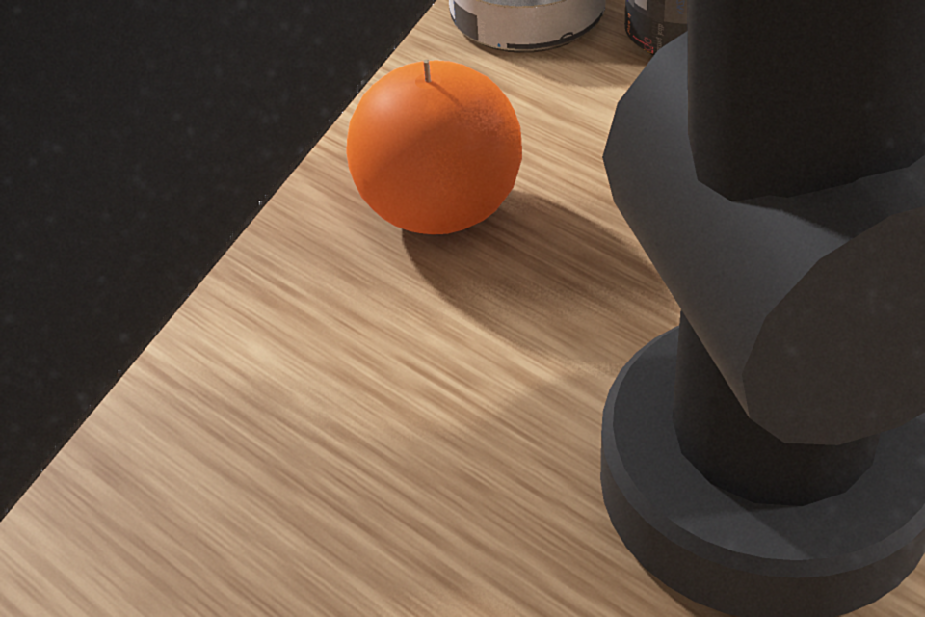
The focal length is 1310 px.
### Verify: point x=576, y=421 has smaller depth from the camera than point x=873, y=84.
no

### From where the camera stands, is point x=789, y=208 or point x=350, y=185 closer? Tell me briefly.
That would be point x=789, y=208.

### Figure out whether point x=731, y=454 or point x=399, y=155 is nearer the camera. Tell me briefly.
Point x=731, y=454, I think.

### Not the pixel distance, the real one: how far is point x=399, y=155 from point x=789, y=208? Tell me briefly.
~238 mm

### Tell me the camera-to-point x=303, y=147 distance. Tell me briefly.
I'd estimate 208 mm.

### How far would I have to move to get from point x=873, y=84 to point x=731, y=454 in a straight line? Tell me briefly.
About 153 mm, straight-line.

